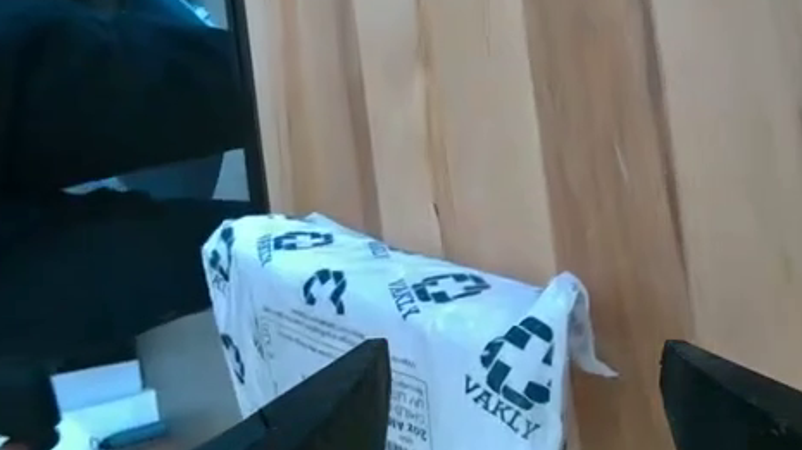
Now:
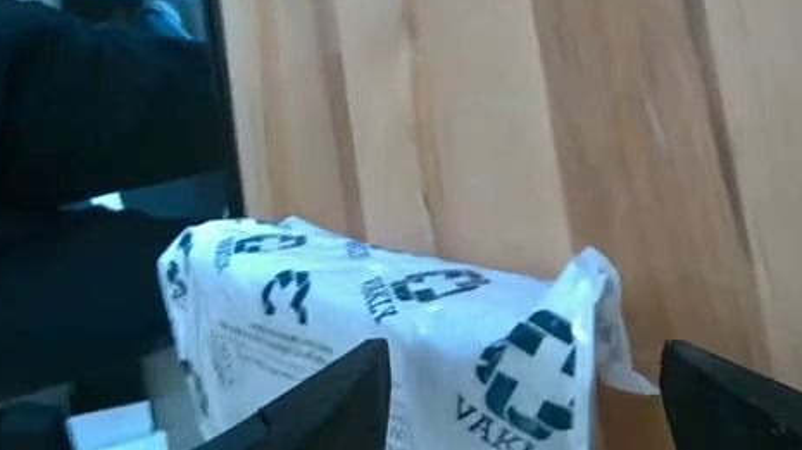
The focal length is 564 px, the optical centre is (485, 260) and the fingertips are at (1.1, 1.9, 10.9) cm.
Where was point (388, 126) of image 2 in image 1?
[404, 143]
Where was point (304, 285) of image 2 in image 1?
[341, 283]
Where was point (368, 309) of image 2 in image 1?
[396, 307]
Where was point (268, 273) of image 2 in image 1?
[307, 270]
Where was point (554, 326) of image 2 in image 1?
[538, 329]
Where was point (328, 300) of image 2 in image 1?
[362, 297]
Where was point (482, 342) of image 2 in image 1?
[485, 338]
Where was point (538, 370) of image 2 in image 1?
[526, 360]
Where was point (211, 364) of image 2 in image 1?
[251, 340]
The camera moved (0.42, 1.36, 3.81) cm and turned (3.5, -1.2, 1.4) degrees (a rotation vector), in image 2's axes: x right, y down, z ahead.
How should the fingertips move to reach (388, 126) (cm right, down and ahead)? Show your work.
In image 1: (404, 143)
Lens distortion: small
Corrected for the turn = (404, 143) rotated by (-3.5, 1.2, -1.4) degrees = (414, 181)
Shift in y = 181 − 126 = 55 px
Pixels from centre = 181 − 260 = -79 px
Depth = (focal length × move down − pixels from centre × move ahead) / shift = (564 × 1.36 − (-79) × 3.81) / 55 = (767.04 − (-300.99)) / 55 = 1068.03 / 55 = 19.4 cm
Right of the camera = (x − centre x) × depth / focal length = (388 − 485) × 19.4 / 564 = -3.3 cm
Down from the camera = (y − centre y) × depth / focal length = (126 − 260) × 19.4 / 564 = -4.6 cm
Offset = (right, down, depth) − fingertips = (-3.3, -4.6, 19.4) − (1.1, 1.9, 10.9) = (-4.4, -6.5, 8.5) cm
Between the fingers? no
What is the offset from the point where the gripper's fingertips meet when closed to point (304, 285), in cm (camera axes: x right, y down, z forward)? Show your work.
In image 1: (341, 283)
Lens distortion: small
Corrected for the turn = (341, 283) rotated by (-3.5, 1.2, -1.4) degrees = (354, 321)
Shift in x = 354 − 304 = 50 px
Pixels from centre = 354 − 485 = -131 px
Depth = (focal length × move right − pixels from centre × move ahead) / shift = (564 × 0.42 − (-131) × 3.81) / 50 = (236.88 − (-499.11)) / 50 = 735.99 / 50 = 14.7 cm
Right of the camera = (x − centre x) × depth / focal length = (304 − 485) × 14.7 / 564 = -4.7 cm
Down from the camera = (y − centre y) × depth / focal length = (285 − 260) × 14.7 / 564 = 0.7 cm
Offset = (right, down, depth) − fingertips = (-4.7, 0.7, 14.7) − (1.1, 1.9, 10.9) = (-5.8, -1.2, 3.8) cm
Between the fingers? no
